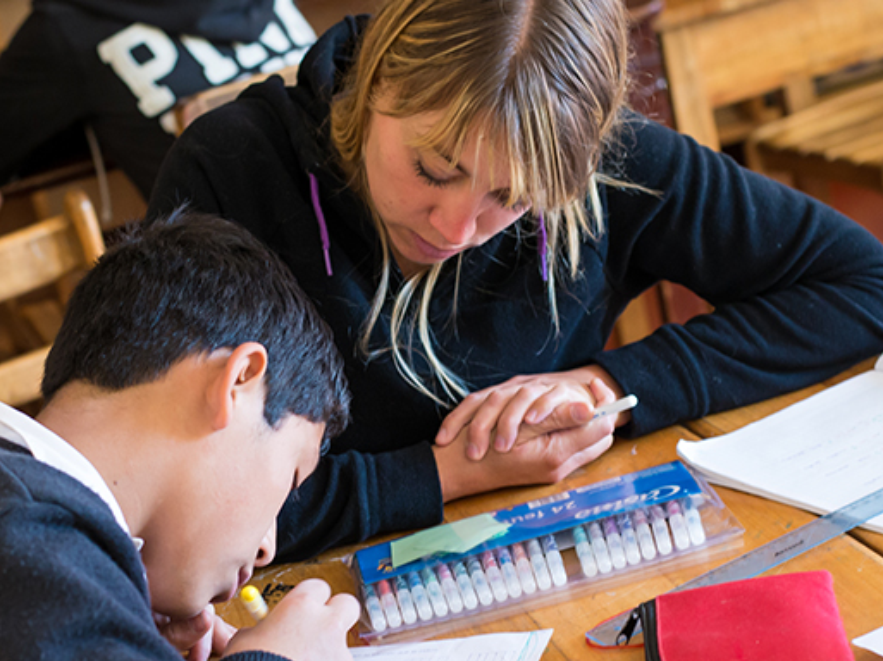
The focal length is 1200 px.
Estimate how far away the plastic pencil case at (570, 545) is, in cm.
89.0
